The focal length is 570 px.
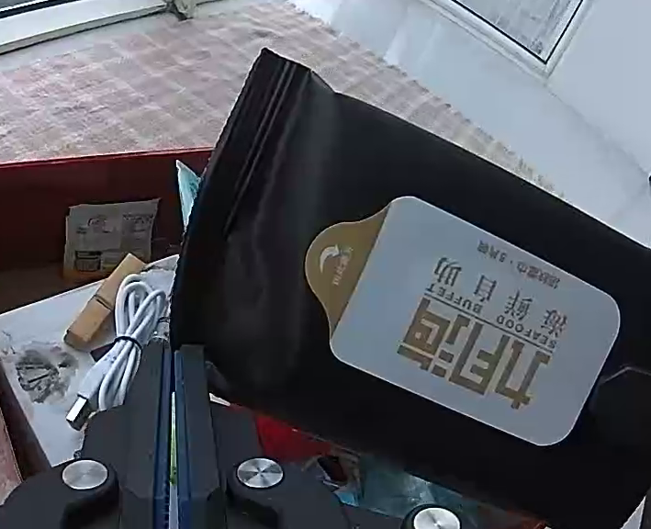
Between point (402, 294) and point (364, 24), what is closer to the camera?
point (402, 294)

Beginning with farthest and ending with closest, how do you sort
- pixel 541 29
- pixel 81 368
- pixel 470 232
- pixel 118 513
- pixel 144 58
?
1. pixel 541 29
2. pixel 144 58
3. pixel 81 368
4. pixel 470 232
5. pixel 118 513

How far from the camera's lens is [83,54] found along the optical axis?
0.51 meters

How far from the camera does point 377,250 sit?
12.1cm

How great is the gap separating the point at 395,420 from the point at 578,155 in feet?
3.16

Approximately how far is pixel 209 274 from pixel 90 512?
6.2cm

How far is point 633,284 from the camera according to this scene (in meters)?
0.12

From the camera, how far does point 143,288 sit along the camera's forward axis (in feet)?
0.88

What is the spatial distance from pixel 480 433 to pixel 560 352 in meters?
0.03

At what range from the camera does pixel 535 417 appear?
125 mm

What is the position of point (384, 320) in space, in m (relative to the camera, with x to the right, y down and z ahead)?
(0.013, 0.012, 0.123)

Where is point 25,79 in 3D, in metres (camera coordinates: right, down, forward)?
(-0.273, -0.173, 0.449)

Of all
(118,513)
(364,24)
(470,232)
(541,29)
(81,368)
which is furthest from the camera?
(541,29)

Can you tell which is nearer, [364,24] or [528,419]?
[528,419]

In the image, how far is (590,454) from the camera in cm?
12.7

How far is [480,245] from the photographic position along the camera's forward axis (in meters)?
0.12

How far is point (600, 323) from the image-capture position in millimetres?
123

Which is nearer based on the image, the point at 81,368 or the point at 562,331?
the point at 562,331

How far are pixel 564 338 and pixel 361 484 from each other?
0.529 ft

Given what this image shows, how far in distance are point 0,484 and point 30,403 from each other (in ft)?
0.21

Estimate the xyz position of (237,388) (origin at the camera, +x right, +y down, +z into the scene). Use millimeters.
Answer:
(-19, 28, 124)

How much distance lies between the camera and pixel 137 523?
0.07 m

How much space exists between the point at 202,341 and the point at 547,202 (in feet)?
0.28
